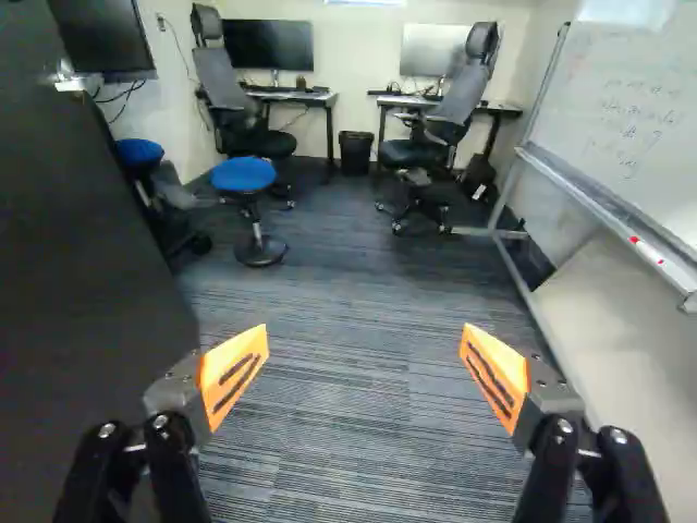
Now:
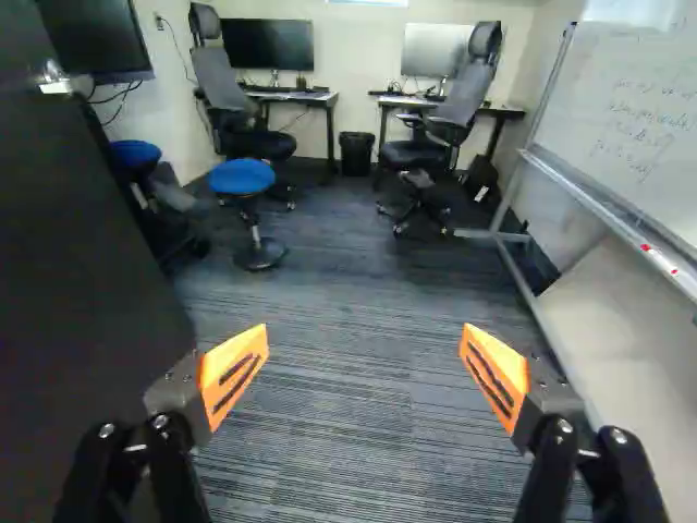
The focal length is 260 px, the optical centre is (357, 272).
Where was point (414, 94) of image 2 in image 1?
[412, 93]
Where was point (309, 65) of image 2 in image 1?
[309, 66]
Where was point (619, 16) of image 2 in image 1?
[610, 17]
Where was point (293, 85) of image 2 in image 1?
[293, 85]
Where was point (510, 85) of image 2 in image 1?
[506, 85]
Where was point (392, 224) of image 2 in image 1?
[391, 222]
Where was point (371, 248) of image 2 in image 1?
[371, 245]
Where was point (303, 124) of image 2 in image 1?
[303, 124]
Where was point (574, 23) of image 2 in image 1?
[567, 23]
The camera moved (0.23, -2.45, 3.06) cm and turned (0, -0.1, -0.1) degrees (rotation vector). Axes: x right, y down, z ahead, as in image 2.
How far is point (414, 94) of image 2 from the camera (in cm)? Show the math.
Match in image 1: (412, 93)
Lens distortion: small
With the camera's turn undone = (412, 93) rotated by (0, 0.1, 0.1) degrees = (413, 93)
Disparity in x = 413 - 414 = -1 px, too small to triangulate
Depth by eye ≈ 252.5 cm
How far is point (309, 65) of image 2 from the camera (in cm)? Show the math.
Match in image 1: (309, 66)
Lens distortion: small
With the camera's turn undone = (309, 66) rotated by (0, 0.1, 0.1) degrees = (310, 66)
Disparity in x = 310 - 309 = 1 px, too small to triangulate
Depth by eye ≈ 240.2 cm
